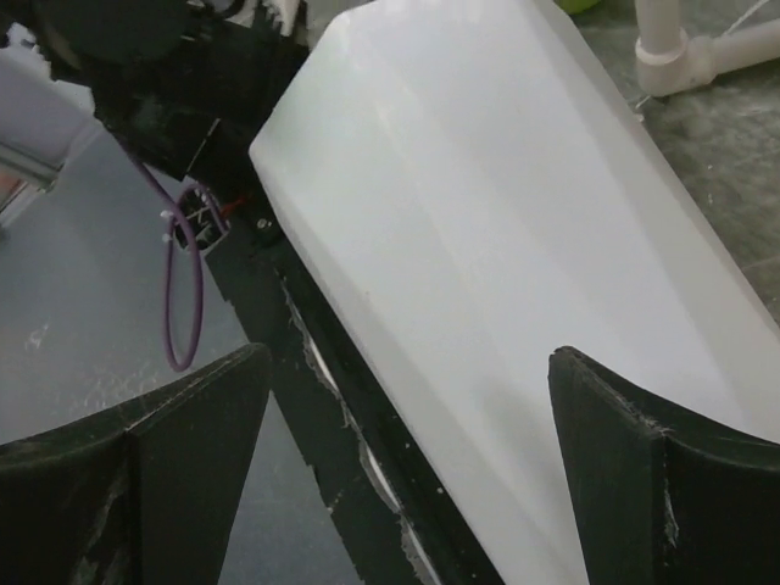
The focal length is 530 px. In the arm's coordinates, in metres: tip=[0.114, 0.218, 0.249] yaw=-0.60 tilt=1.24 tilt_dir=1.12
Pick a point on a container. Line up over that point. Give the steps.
Container: at (489, 207)
Spot straight below the gripper: (489, 391)
Error right in the image ≈ 0.008 m
Error up in the image ≈ 0.071 m
Image right, in the arm's axes = (cos(yaw), sin(yaw)) = (cos(-0.60), sin(-0.60)) = (0.825, -0.565)
Image up, in the arm's axes = (-sin(yaw), cos(yaw)) = (0.565, 0.825)
Move = error right * image right + error up * image up = 0.008 * (0.825, -0.565) + 0.071 * (0.565, 0.825) = (0.047, 0.054) m
New position = tip + move = (0.114, 0.218) + (0.047, 0.054) = (0.161, 0.272) m
Distance to move = sqrt(0.047^2 + 0.054^2) = 0.072 m
Lined up before the move (within 0.02 m)? 0.072 >= 0.02, so no
